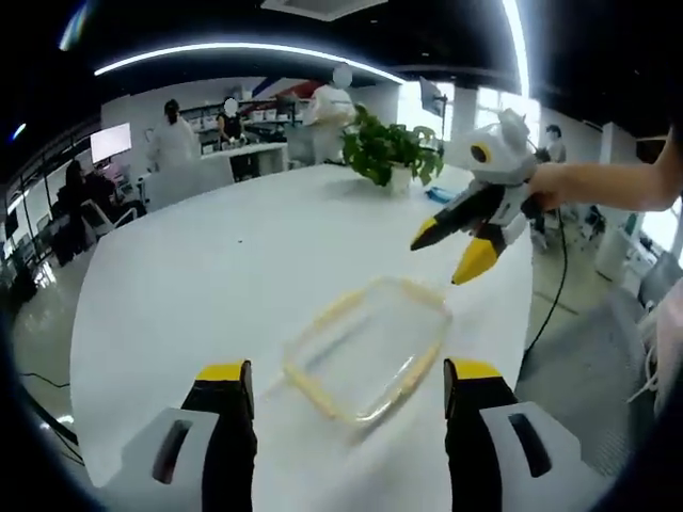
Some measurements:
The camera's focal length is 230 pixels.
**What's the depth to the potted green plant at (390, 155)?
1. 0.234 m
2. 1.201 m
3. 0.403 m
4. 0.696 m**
4

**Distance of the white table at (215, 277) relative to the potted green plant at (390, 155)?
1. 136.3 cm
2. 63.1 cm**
2

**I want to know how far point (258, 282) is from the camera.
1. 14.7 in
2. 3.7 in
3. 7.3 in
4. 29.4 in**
1

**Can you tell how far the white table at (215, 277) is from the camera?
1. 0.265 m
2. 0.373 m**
2

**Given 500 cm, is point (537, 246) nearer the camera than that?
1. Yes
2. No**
1

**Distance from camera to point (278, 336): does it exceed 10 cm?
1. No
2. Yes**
2

